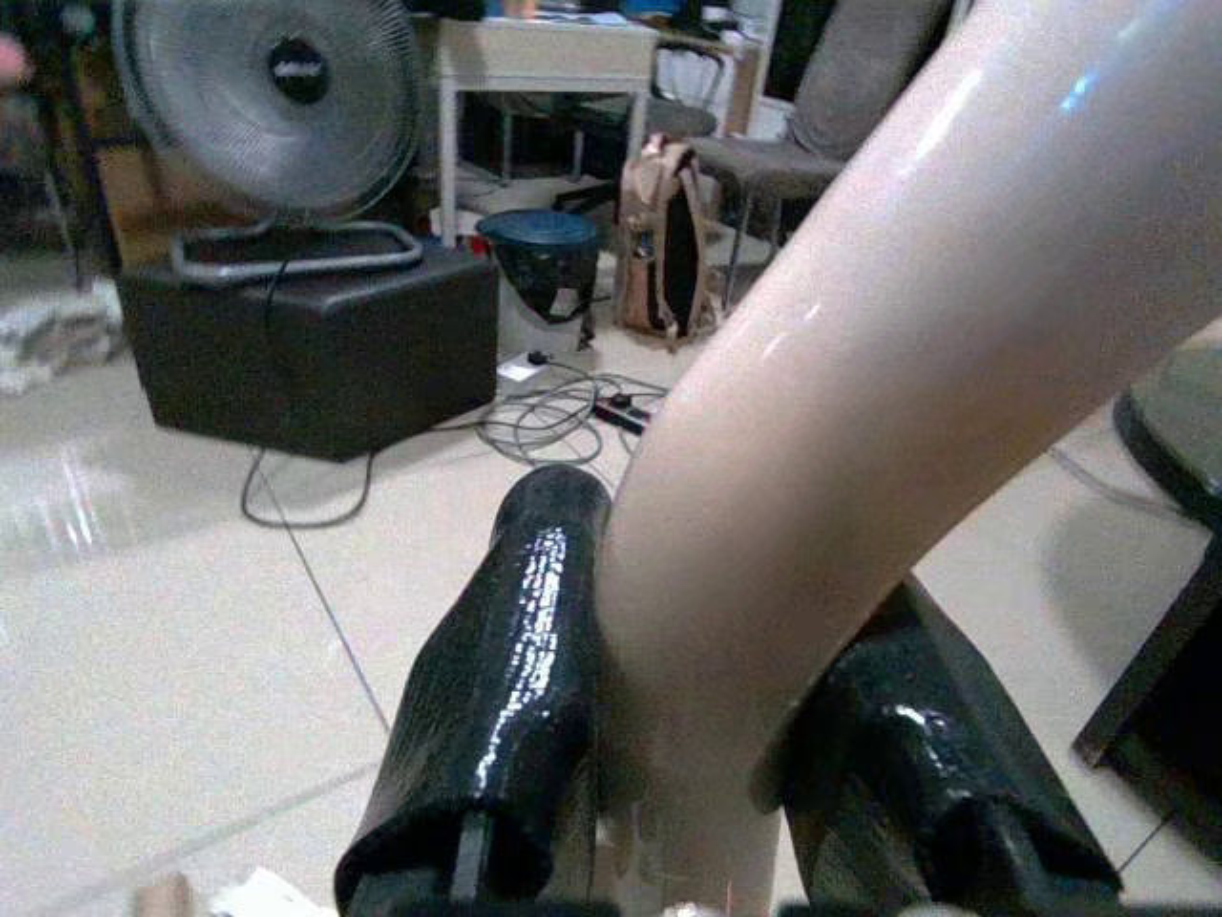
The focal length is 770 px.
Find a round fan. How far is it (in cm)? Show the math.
Position in the image: (268, 86)
Edge pixels: (154, 141), (414, 139)
Span in pixels = sqrt((414 - 154)^2 + (141 - 139)^2) = 260 px
Physical span ≈ 35.1 cm
Distance from the camera = focal length * physical span / span in pixels = 770 * 35.1 / 260 = 104.0 cm
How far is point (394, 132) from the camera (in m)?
1.164
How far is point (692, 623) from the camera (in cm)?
6.3
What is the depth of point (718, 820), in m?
0.071
